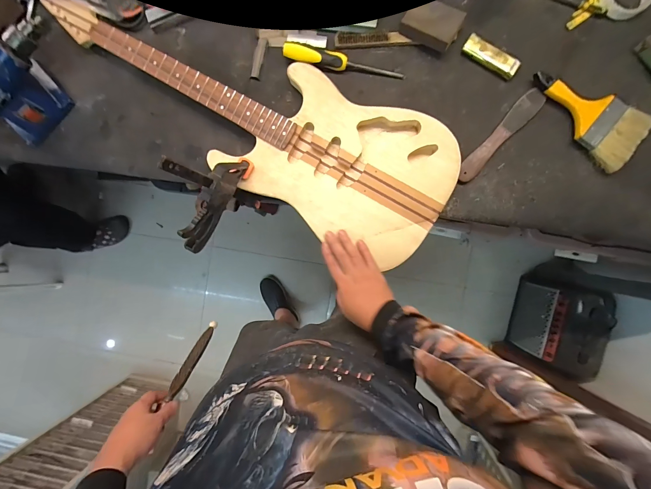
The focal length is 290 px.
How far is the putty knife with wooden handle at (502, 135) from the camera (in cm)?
56.7
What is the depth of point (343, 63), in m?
0.561
